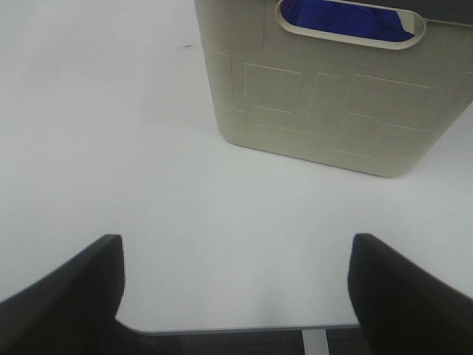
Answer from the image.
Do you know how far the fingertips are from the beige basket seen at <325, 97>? About 0.176 m
